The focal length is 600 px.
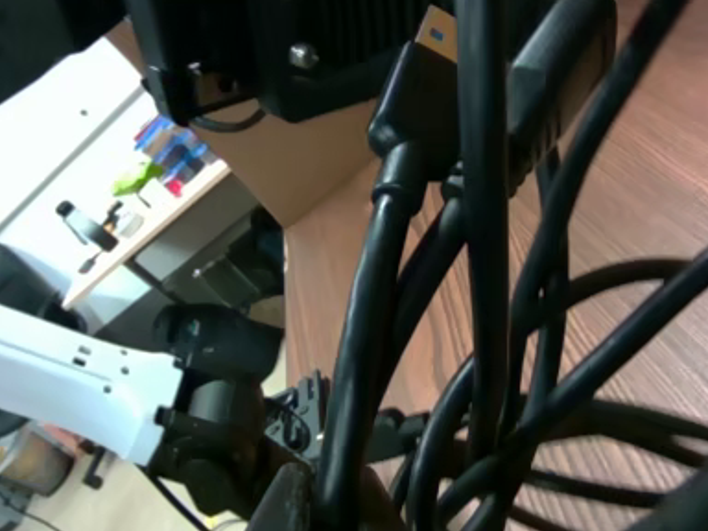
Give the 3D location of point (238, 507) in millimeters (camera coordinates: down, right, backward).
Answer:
(169, -81, -411)

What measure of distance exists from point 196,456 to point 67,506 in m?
2.900

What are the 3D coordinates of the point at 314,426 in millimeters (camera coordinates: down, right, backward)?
(143, -36, -527)

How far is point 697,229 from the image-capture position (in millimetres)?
435

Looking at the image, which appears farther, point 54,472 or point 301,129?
point 54,472

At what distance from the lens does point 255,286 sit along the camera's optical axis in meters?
2.441

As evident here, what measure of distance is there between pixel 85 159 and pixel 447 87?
264.3 centimetres

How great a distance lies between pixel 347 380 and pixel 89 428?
0.353m

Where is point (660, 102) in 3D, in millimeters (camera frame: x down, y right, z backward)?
(-150, 282, -559)

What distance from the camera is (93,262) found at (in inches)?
88.72

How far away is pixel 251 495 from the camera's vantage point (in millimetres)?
416

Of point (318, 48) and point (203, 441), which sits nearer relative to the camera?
point (318, 48)

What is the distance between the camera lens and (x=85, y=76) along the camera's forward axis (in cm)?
233.9

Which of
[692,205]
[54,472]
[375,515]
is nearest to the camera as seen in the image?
[375,515]

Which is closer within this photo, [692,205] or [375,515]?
[375,515]

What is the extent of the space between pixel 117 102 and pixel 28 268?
84.9cm

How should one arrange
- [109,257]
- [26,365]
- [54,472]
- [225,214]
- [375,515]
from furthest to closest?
[54,472] → [225,214] → [109,257] → [26,365] → [375,515]

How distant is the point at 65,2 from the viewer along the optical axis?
0.738 feet

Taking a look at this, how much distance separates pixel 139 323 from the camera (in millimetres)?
2715

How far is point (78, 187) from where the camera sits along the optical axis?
2517mm

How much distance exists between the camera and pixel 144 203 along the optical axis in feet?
7.271

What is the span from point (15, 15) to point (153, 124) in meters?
2.019

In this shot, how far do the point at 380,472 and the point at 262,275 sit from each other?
200.6cm
